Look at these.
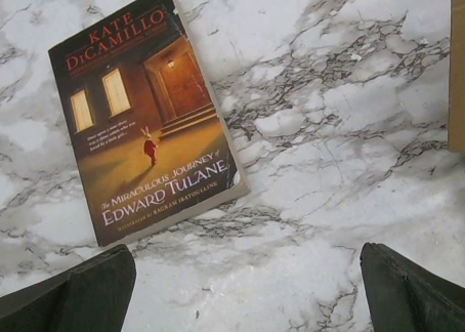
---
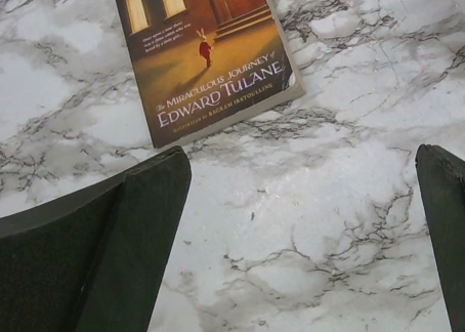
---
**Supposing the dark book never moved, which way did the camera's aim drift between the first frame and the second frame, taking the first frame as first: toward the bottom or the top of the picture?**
The bottom

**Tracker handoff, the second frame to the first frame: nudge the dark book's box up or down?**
Down

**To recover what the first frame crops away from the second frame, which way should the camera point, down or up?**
Down

